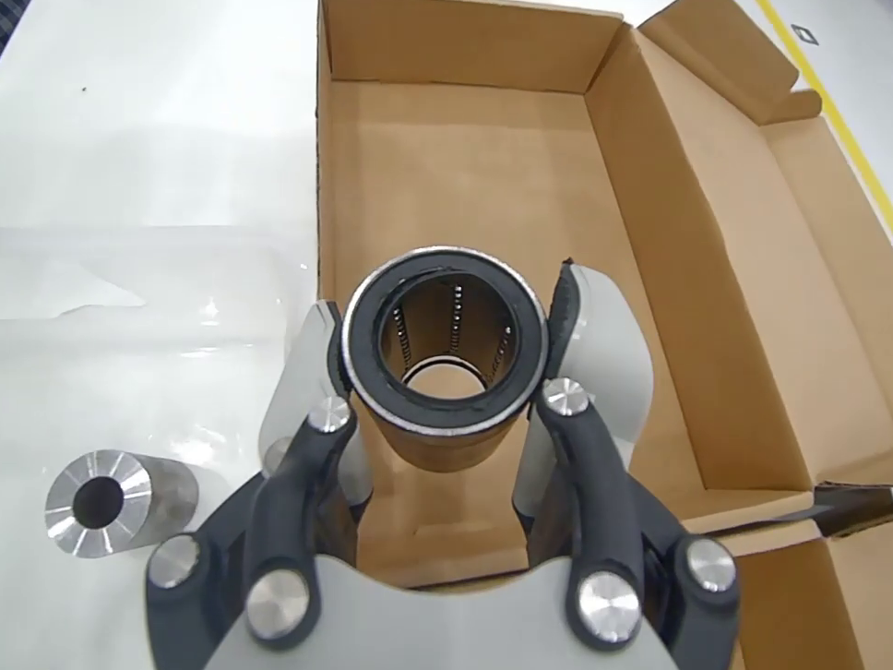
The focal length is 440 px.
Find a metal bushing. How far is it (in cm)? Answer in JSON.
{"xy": [104, 500], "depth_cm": 15.7}
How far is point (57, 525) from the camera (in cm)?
14.9
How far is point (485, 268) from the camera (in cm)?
11.6
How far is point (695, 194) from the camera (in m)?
0.246
